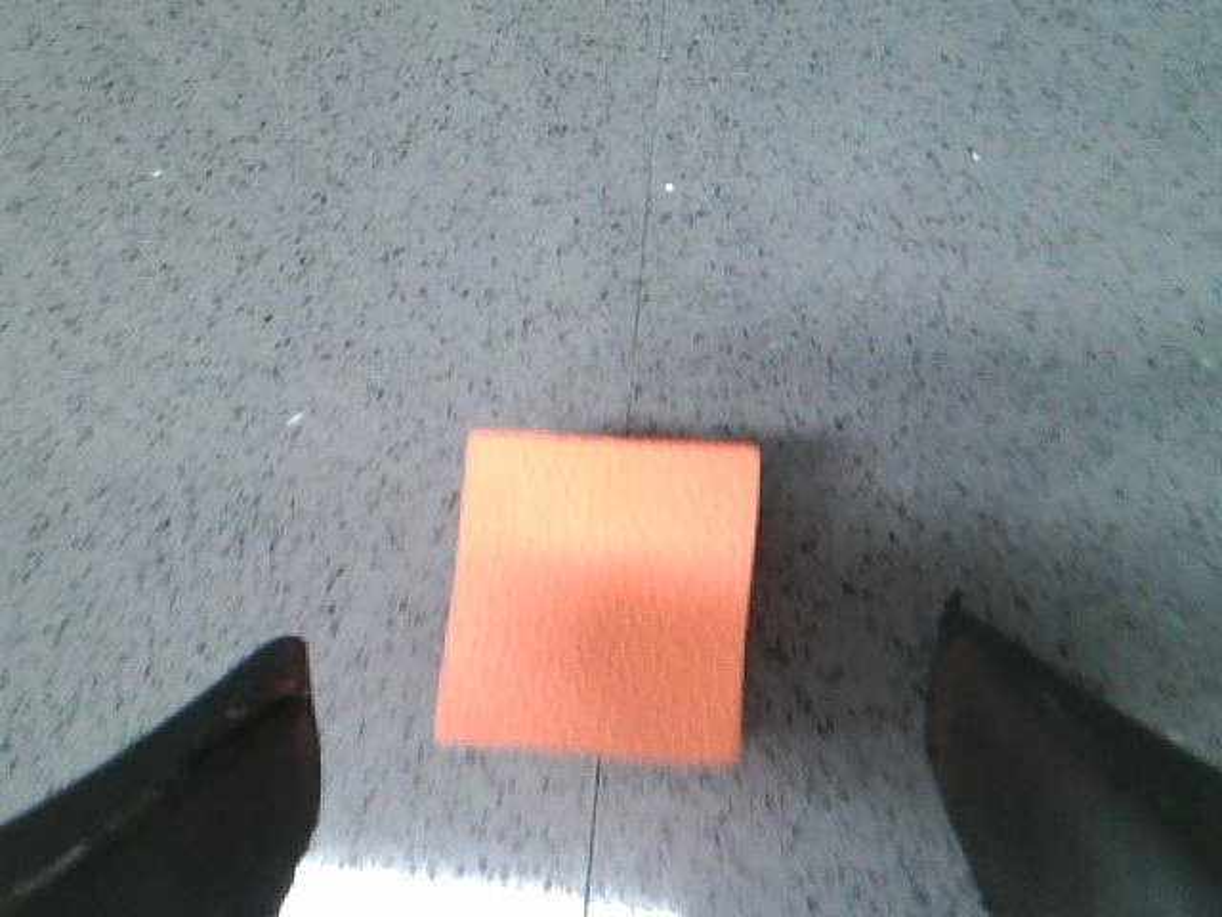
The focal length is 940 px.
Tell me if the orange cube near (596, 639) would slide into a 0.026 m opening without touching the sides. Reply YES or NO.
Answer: NO
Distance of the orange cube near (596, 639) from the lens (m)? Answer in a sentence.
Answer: The estimated depth of the orange cube near (596, 639) from the camera is 0.182 m.
